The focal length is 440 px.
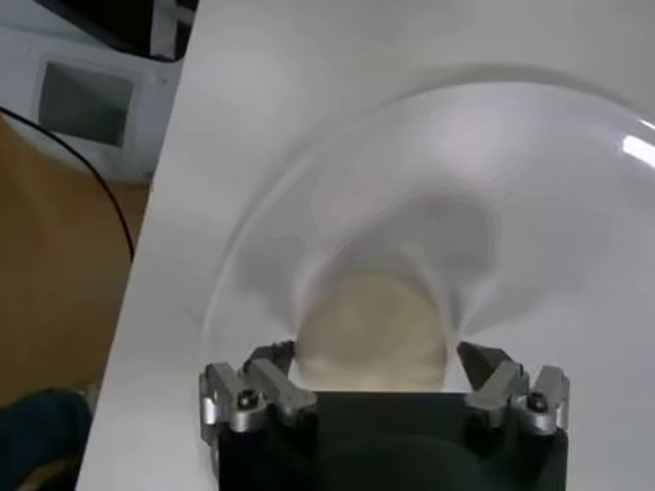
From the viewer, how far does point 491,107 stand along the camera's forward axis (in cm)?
23.2

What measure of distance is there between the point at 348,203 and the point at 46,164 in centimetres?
108.4

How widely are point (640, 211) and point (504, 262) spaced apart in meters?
0.079

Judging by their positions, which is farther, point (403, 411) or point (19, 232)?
point (19, 232)

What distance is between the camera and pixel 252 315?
0.800ft

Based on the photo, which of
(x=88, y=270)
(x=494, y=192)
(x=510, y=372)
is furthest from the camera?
(x=88, y=270)

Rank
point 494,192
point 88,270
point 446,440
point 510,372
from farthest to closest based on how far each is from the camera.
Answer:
point 88,270 > point 494,192 > point 510,372 > point 446,440

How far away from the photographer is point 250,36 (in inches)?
10.55

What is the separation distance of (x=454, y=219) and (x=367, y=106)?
84 mm

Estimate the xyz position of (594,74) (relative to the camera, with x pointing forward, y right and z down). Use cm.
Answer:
(24.7, 15.8, -10.1)

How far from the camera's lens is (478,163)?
9.42 inches

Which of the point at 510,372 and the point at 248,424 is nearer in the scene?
the point at 248,424

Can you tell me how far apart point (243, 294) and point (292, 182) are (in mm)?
67

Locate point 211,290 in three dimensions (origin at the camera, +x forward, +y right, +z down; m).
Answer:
(0.260, -0.067, 0.026)

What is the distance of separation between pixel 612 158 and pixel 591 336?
0.100m

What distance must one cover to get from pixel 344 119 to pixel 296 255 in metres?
0.086

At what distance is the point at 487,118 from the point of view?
0.234 metres

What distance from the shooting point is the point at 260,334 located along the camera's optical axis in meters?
0.245

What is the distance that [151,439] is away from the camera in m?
0.257

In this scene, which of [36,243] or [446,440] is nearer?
[446,440]

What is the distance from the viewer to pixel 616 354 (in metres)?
0.232

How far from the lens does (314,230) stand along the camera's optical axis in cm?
24.4

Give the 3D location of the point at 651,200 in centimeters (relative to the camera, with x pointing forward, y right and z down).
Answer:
(22.6, 17.8, -2.5)
